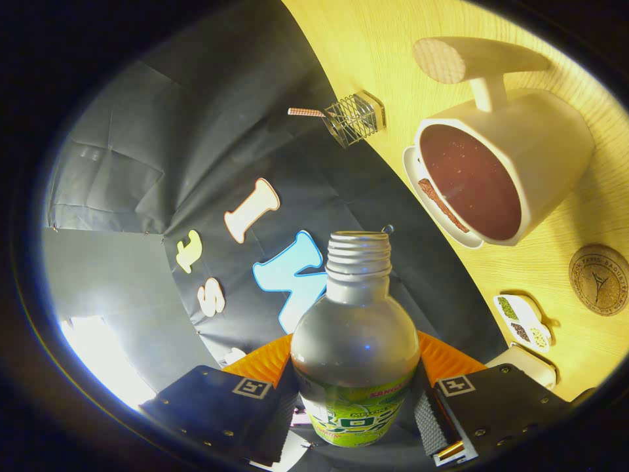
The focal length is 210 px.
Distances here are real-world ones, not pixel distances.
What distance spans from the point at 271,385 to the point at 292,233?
63.5 centimetres

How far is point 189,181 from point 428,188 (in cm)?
91.8

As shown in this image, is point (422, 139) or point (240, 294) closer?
point (422, 139)

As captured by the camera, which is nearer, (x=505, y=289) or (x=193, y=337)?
(x=505, y=289)

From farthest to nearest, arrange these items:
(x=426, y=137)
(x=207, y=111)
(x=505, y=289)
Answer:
(x=207, y=111), (x=505, y=289), (x=426, y=137)

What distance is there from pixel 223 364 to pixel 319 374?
1082 mm

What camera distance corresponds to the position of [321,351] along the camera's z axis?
79mm

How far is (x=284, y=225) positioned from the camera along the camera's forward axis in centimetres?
71.3

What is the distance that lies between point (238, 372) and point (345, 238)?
9.0cm

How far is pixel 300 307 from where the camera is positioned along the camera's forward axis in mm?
644

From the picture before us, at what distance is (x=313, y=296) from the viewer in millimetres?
629

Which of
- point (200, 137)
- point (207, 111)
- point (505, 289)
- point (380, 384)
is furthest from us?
point (200, 137)

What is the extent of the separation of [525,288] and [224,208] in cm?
100.1

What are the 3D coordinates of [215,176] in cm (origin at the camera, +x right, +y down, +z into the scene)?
(-43.9, -29.2, 83.5)

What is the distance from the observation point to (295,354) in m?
0.090

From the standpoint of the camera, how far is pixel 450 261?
18.82 inches

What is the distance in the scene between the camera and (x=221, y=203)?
87.4cm

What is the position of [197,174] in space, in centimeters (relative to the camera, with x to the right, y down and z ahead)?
(-51.8, -30.0, 79.6)

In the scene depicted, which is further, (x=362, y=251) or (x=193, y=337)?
(x=193, y=337)

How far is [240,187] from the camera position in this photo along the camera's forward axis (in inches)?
32.80

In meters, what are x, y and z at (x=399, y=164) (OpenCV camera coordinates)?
(0.218, -0.225, 0.514)

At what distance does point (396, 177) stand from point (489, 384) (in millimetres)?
622

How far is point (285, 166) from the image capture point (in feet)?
2.463
